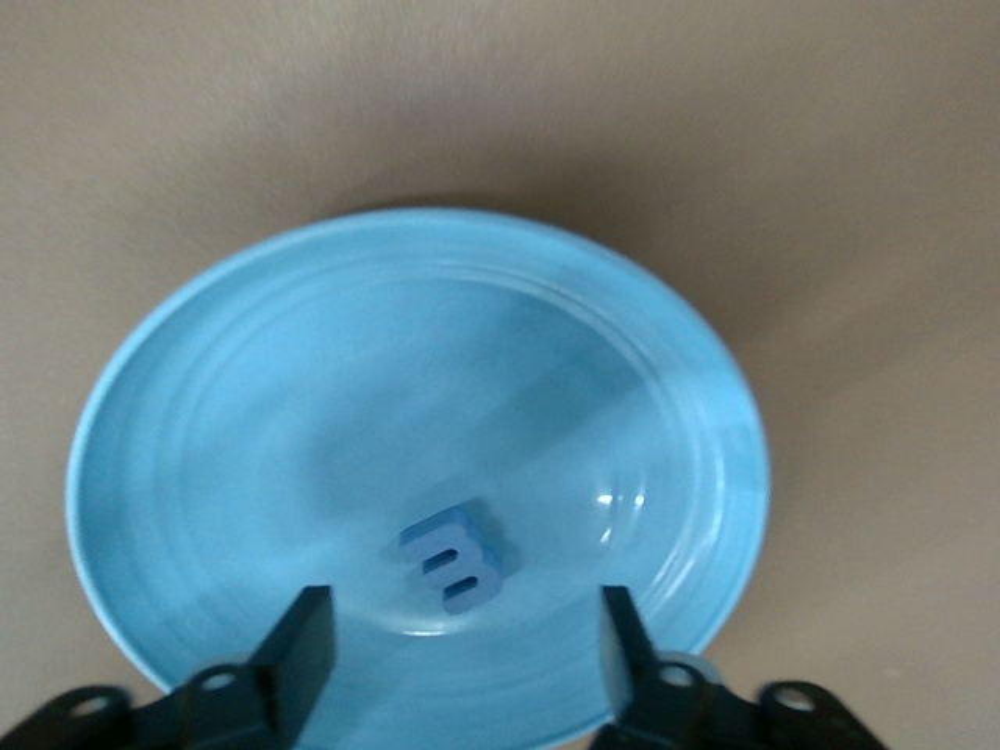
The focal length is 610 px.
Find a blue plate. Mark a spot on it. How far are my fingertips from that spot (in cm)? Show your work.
Where the fingertips would meet: pixel (466, 610), depth ~ 16.4 cm
Blue plate: pixel (235, 407), depth ~ 17.0 cm
Forward = object depth - fingertip depth = 17.0 - 16.4 = 0.6 cm
Right of the fingertips ~ -6.6 cm
Down from the fingertips ~ -5.5 cm
Total distance = sqrt(forward**2 + right**2 + down**2) = sqrt(0.6**2 + (-6.6)**2 + (-5.5)**2) = 8.6 cm
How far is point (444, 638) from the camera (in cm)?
21.7
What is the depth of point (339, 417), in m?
0.177
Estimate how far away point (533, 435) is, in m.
0.187
